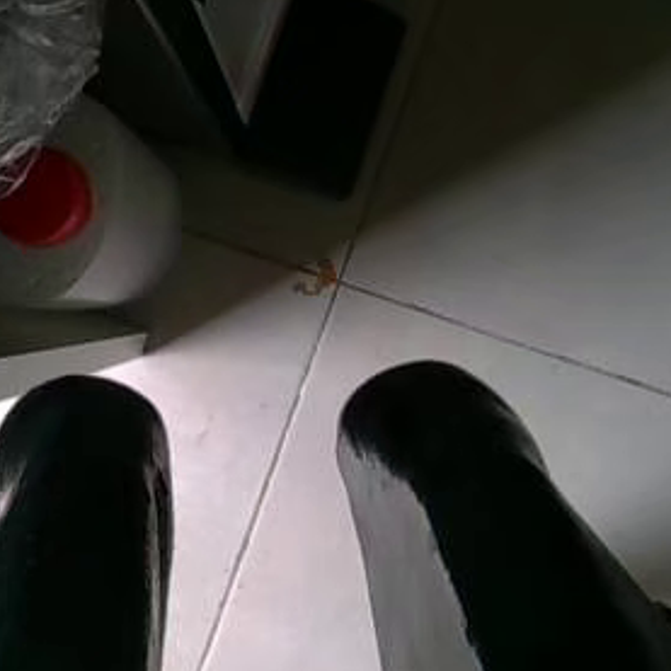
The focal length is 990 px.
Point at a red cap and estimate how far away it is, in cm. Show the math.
Pixel: (61, 221)
Edge pixels: (10, 239), (83, 169)
Size in the image = √((83 - 10)² + (239 - 169)²) = 101 px
Real size ≈ 4.2 cm
Distance = focal length · real size / size in the image = 990 · 4.2 / 101 = 41.2 cm
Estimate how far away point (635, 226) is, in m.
0.60
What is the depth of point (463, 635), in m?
0.07
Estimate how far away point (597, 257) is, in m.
0.60
